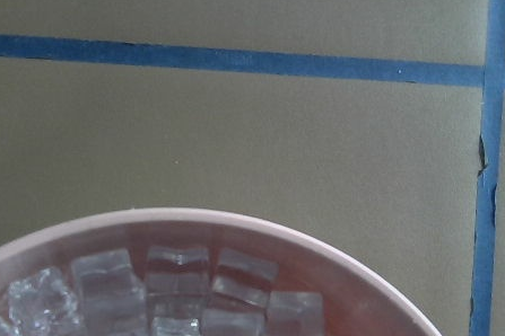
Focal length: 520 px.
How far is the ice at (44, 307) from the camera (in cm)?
17.3
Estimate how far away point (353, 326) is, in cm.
19.2
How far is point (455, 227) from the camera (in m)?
0.251
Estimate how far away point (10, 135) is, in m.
0.235
